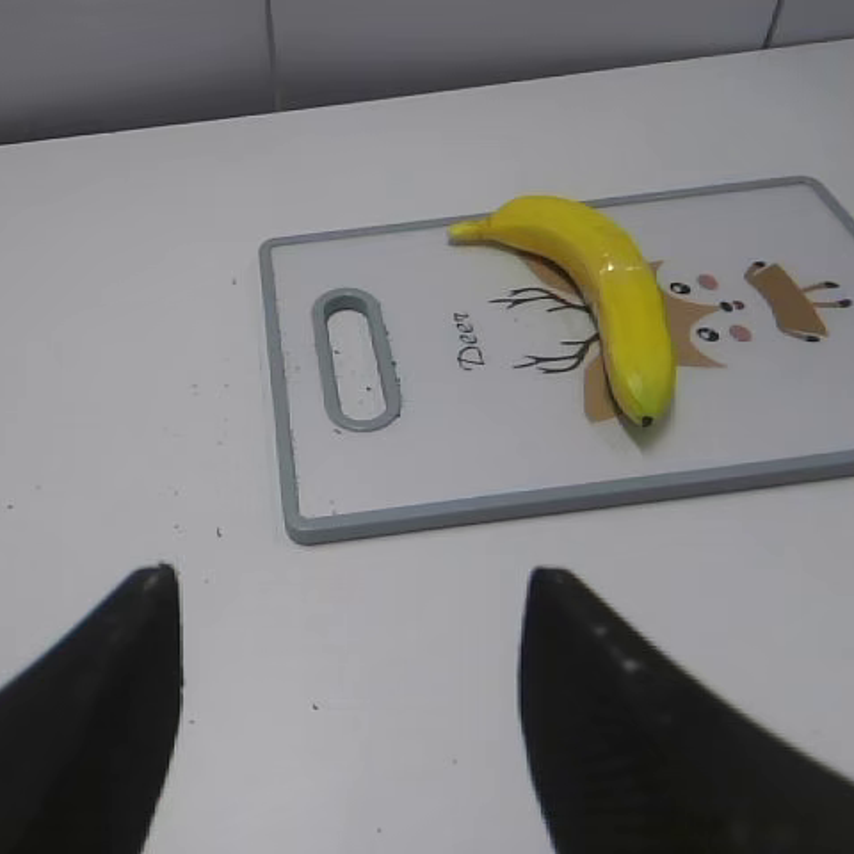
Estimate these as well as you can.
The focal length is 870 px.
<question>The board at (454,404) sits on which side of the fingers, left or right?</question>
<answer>right</answer>
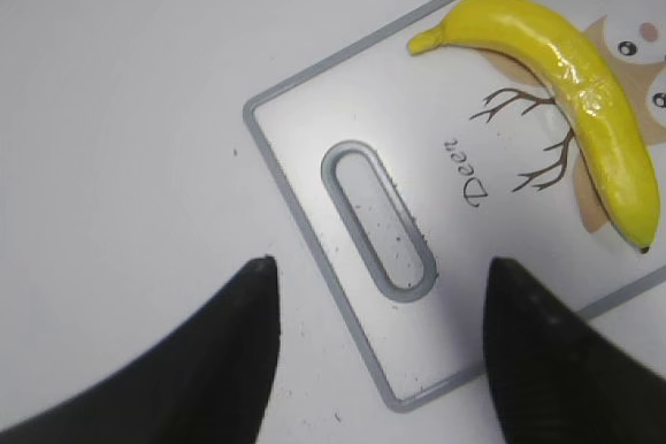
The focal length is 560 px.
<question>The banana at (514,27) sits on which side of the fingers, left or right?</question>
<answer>right</answer>
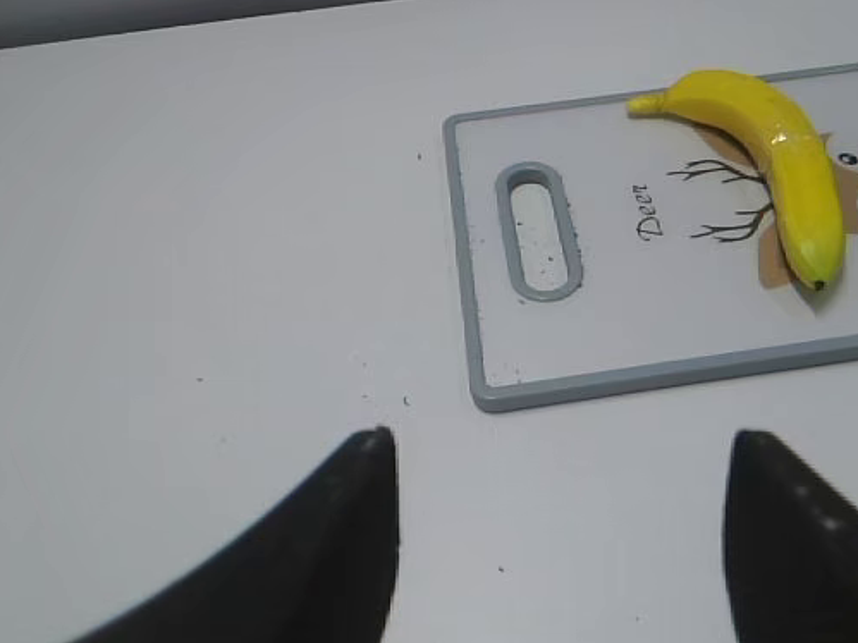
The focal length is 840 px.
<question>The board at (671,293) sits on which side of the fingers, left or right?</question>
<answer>right</answer>
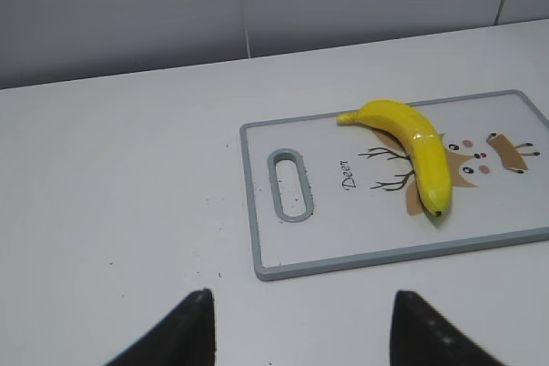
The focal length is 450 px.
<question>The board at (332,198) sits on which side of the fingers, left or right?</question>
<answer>right</answer>
